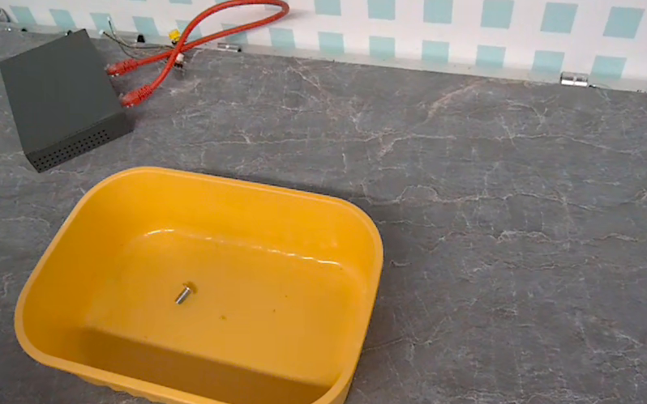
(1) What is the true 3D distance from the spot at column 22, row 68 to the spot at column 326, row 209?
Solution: Just about 42.0 cm.
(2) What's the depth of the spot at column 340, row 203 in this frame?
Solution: 41.3 cm or so.
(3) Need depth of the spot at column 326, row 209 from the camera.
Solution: Close to 42.2 cm.
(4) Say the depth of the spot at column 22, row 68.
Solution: The depth is 63.3 cm.
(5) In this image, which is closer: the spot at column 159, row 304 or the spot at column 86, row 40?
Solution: The spot at column 159, row 304 is in front.
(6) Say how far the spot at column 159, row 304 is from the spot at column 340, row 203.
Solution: That's roughly 17.2 cm.
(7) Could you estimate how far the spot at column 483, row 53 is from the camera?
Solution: Estimated at 62.2 cm.
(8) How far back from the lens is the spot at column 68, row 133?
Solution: Depth: 55.9 cm.
